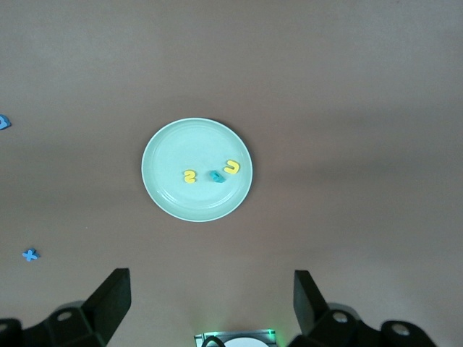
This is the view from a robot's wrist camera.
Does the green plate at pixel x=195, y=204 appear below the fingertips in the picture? no
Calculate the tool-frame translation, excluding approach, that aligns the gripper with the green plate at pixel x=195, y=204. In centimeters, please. left: 5.8 centimeters, down: 4.1 centimeters
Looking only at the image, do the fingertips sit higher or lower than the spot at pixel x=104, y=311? higher
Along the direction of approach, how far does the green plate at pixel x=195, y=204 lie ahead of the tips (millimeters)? 378 millimeters
